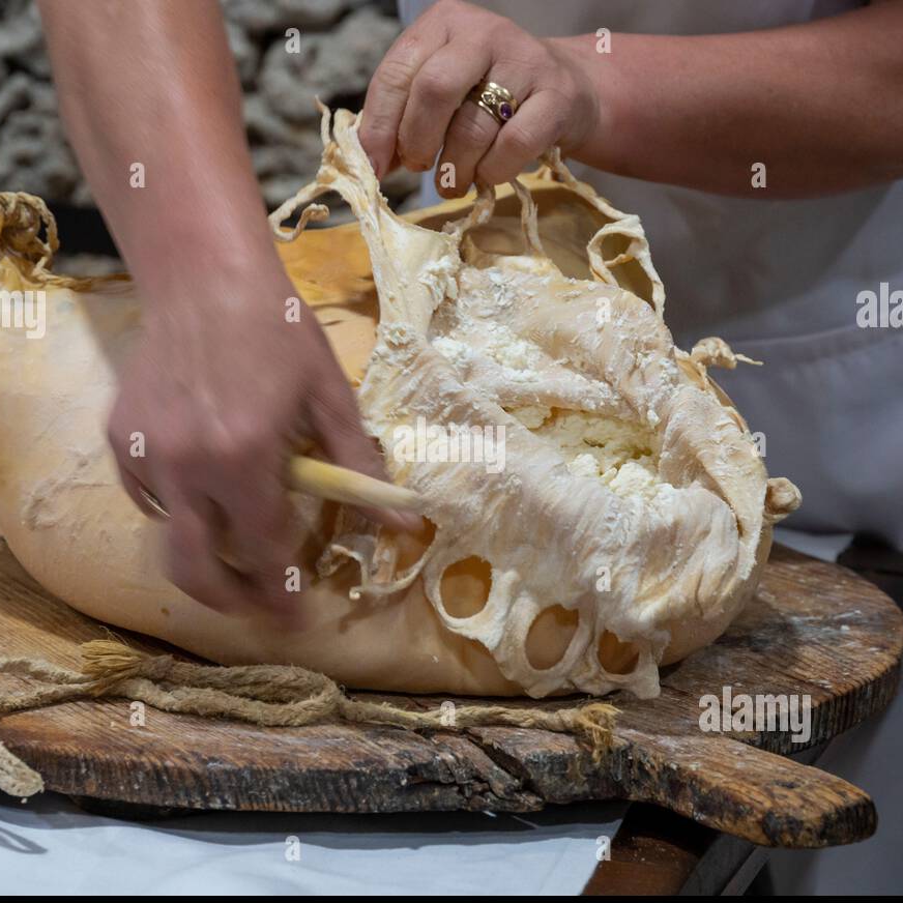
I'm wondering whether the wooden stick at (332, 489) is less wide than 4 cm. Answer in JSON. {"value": true}
